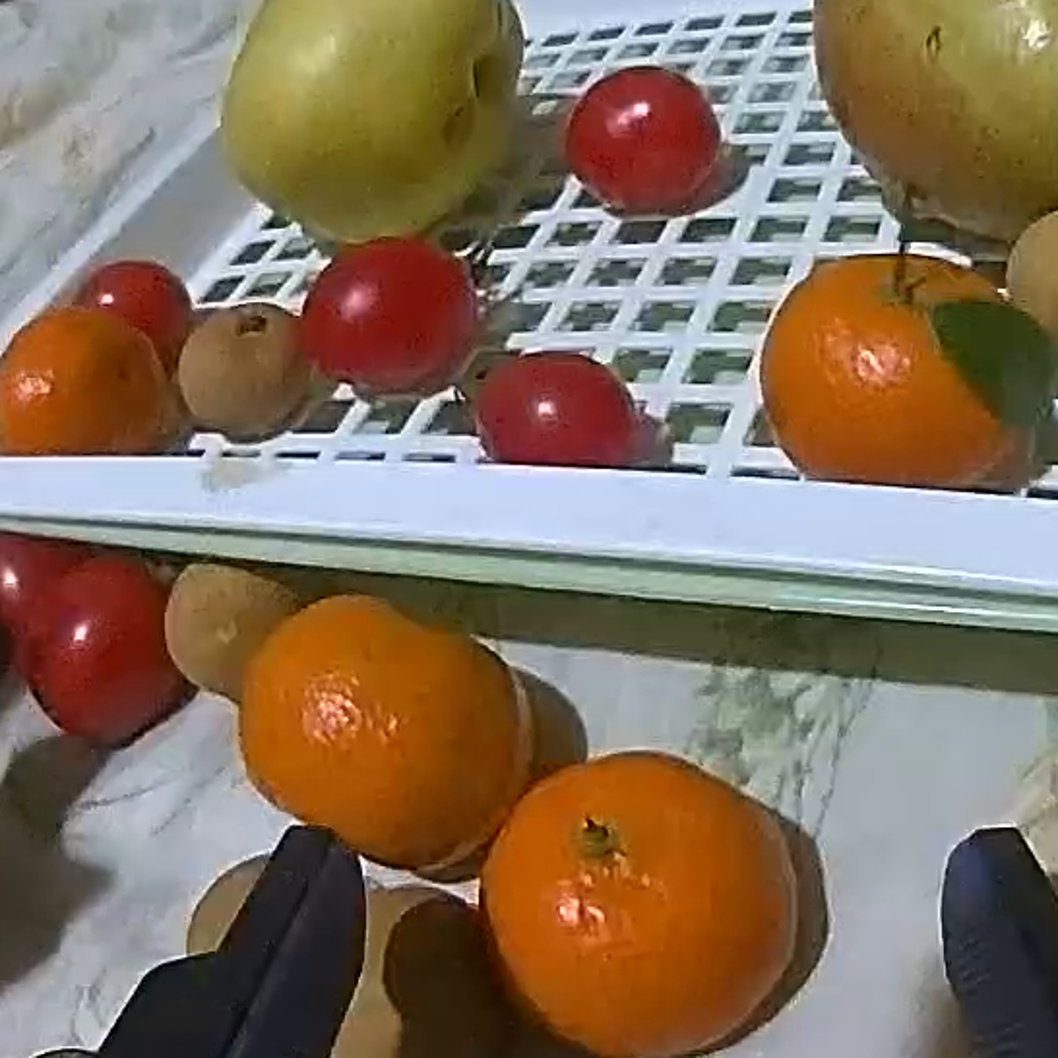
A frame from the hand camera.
**Question:** If the image were flipped left-to-right, on which side of the yellow pear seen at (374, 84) would the tomato seen at (644, 136) be, left or right? Format: JSON
**Answer:** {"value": "left"}

**Question:** Which side of the yellow pear needs a block so the tomato seen at (644, 136) can't slide sideways into it, left or right, from the camera's view? Format: JSON
**Answer:** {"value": "right"}

